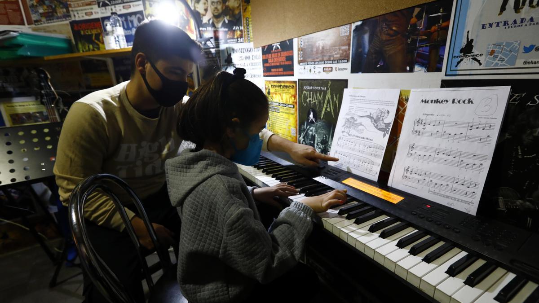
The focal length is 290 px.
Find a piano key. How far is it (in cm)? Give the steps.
Position in the image: (413, 261)
Edges: (395, 273), (442, 241)
Size in pixels = √((442 - 395)² + (273 - 241)²) = 57 px
Physical size ≈ 9.9 cm
Depth = focal length · physical size / size in pixels = 290 · 9.9 / 57 = 50.4 cm
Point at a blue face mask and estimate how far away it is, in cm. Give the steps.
Position in the image: (248, 152)
Edges: (236, 163), (259, 136)
Size in pixels = √((259 - 236)² + (163 - 136)²) = 35 px
Physical size ≈ 8.4 cm
Depth = focal length · physical size / size in pixels = 290 · 8.4 / 35 = 69.6 cm
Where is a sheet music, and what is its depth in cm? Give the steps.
Position in the image: (448, 143)
Edges: (423, 197), (476, 87)
Size in pixels = √((476 - 423)² + (197 - 87)²) = 122 px
Physical size ≈ 25.6 cm
Depth = focal length · physical size / size in pixels = 290 · 25.6 / 122 = 60.9 cm
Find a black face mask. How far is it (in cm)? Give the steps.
Position in the image: (166, 89)
Edges: (141, 73), (181, 99)
Size in pixels = √((181 - 141)² + (99 - 73)²) = 48 px
Physical size ≈ 14.7 cm
Depth = focal length · physical size / size in pixels = 290 · 14.7 / 48 = 88.8 cm
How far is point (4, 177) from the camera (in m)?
0.975
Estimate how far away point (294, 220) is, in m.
0.615
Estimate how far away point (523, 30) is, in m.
0.533
